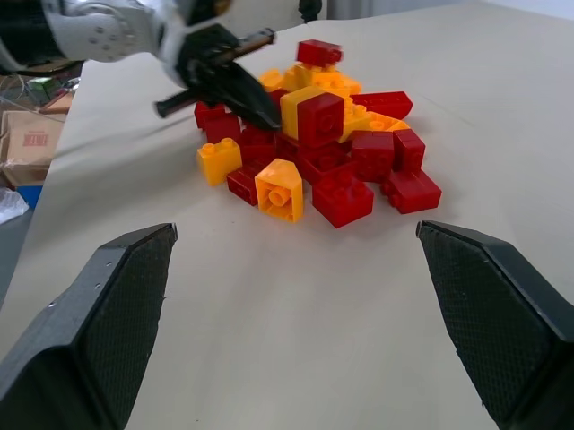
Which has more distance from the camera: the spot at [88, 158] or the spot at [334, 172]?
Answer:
That would be the spot at [88, 158].
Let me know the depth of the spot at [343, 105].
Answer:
Approximately 25.6cm.
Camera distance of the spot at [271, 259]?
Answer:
About 21.8cm from the camera.
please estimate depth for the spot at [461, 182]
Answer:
It's roughly 26.4cm from the lens.
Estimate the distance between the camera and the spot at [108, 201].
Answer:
Approximately 27.8cm.
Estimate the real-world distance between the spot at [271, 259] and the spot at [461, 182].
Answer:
roughly 15.7cm
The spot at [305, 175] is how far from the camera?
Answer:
Around 26.3cm.
